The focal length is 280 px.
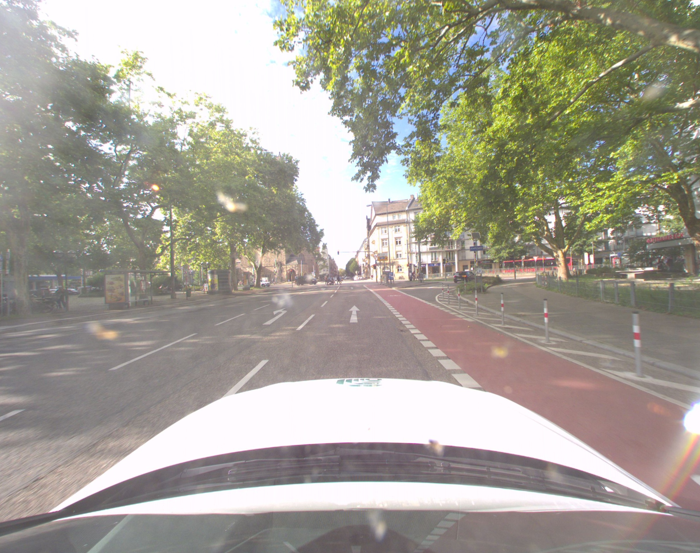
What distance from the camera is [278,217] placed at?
33.1 meters

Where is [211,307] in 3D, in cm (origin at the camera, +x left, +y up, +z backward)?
(912, -198, -1871)

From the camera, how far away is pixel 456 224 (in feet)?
91.5

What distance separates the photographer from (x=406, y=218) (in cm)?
7602

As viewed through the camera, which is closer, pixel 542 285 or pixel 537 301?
pixel 537 301

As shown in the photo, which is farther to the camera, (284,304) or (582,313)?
(284,304)

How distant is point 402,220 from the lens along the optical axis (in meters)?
76.1

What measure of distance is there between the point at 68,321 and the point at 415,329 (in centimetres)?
1486

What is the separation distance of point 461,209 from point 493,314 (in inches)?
694

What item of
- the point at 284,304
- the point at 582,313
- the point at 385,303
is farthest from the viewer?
the point at 284,304

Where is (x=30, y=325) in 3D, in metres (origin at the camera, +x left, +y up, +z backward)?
(12.30, -1.87, -11.05)

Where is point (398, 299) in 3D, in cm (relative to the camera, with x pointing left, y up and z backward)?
(-287, -134, -1659)

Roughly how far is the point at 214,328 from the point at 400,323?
581 centimetres

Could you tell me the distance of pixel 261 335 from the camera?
7402 millimetres

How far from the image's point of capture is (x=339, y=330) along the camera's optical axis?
25.9 feet

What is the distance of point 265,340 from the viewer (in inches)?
268

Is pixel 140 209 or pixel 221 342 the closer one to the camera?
pixel 221 342

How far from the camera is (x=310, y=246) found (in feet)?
154

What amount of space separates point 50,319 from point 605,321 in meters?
21.8

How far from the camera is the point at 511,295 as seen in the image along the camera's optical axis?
14.9m

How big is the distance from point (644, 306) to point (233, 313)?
50.0 ft

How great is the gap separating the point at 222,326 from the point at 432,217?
1024 inches

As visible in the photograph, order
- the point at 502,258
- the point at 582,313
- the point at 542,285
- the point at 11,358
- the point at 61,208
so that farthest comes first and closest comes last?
the point at 502,258 → the point at 61,208 → the point at 542,285 → the point at 582,313 → the point at 11,358
